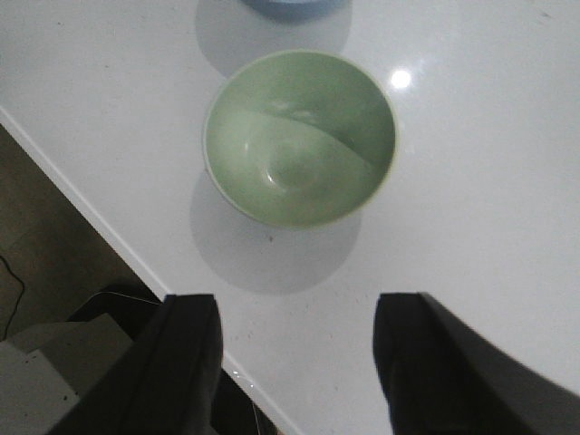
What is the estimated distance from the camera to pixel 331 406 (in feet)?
1.055

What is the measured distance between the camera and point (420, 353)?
0.297ft

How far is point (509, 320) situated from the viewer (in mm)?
334

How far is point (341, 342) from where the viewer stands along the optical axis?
331 mm

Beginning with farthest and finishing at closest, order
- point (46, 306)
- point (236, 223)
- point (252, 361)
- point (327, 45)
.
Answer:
point (46, 306)
point (327, 45)
point (236, 223)
point (252, 361)

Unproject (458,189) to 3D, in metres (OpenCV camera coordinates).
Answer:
(0.136, -0.014, 0.357)

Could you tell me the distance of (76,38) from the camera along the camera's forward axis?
1.281ft

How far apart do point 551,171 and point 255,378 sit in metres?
0.282

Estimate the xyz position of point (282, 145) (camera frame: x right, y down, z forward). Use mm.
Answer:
(-4, -51, 366)

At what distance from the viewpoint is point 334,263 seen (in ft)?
1.130

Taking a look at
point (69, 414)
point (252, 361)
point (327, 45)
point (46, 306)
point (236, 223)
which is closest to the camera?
point (69, 414)

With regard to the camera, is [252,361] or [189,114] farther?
[189,114]

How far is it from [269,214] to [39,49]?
25.6cm

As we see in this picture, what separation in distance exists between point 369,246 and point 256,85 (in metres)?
0.150

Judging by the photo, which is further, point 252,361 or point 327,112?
point 327,112

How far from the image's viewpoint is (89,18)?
1.296ft

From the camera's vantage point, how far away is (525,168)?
36.0cm

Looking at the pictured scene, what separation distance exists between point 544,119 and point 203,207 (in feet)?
0.944

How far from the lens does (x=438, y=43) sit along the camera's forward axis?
387 millimetres

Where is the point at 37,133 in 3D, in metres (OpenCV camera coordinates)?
(-0.206, -0.060, 0.371)

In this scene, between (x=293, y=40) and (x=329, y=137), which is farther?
(x=293, y=40)

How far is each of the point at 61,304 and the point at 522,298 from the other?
1.023 metres

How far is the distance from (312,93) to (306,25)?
3.31 inches
